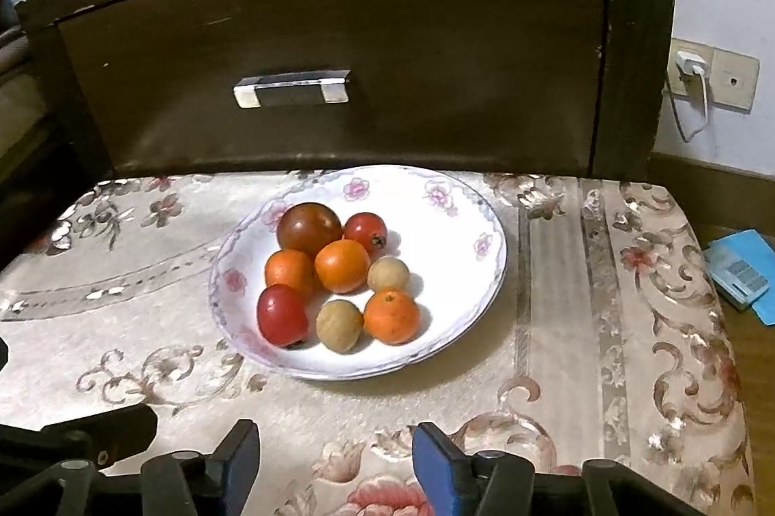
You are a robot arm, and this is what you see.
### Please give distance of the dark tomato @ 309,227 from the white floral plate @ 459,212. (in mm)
97mm

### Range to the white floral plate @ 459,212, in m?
0.317m

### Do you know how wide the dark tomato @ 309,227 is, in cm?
4.0cm

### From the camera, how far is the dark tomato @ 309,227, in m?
0.310m

